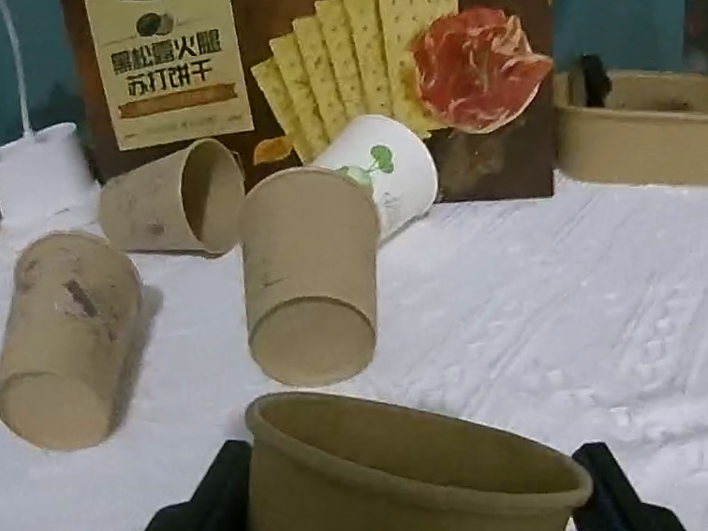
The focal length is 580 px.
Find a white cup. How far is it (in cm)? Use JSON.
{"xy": [379, 154], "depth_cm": 31.6}
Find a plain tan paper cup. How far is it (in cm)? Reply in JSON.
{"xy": [77, 294], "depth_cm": 22.5}
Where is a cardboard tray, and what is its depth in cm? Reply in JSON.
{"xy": [691, 129], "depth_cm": 35.2}
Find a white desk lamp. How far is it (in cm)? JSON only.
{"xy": [40, 176], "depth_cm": 42.2}
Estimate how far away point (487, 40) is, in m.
0.325
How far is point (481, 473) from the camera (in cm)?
12.6
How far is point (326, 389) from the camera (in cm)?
24.9
